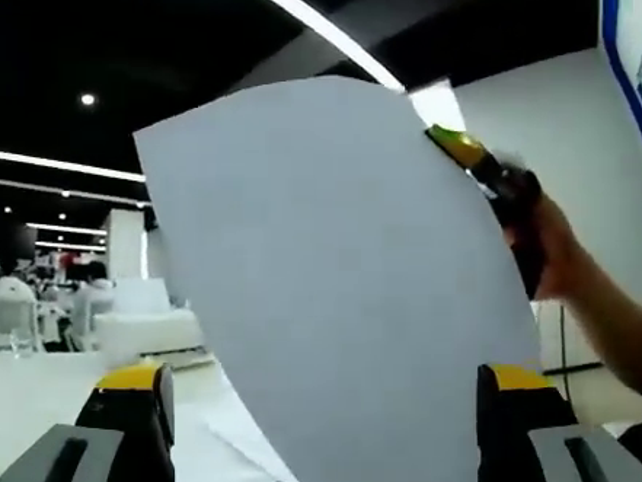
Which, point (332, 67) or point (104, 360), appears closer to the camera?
point (104, 360)

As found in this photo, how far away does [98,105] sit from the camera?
238.5 cm

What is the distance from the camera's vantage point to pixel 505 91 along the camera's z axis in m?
2.140

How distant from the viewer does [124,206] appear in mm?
4900

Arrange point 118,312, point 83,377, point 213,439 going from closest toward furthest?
point 213,439, point 83,377, point 118,312

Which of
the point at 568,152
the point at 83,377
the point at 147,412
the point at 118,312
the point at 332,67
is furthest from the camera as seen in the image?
the point at 332,67

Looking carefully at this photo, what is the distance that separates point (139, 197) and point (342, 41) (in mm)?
4618

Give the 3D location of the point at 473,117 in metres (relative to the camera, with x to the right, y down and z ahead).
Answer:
(1.370, -1.085, 2.335)

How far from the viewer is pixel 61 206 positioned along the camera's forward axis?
4.187m

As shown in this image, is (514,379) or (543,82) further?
(543,82)

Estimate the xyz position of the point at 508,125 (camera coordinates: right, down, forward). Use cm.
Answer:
(160.2, -95.3, 212.0)

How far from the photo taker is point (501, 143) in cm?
215.9

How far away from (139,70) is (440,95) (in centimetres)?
285.4

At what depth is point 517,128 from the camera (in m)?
2.072

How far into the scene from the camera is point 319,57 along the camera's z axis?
7.375ft

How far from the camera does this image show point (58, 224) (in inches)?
170.85

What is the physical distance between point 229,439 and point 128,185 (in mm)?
5187

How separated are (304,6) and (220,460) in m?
1.962

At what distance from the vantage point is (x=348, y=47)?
1.758 m

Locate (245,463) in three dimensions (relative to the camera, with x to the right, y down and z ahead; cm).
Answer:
(-9.0, 27.0, 29.0)

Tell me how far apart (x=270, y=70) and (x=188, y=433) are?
8.876 ft

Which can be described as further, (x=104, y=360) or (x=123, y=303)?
(x=123, y=303)

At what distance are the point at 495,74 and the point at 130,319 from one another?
314.4 centimetres
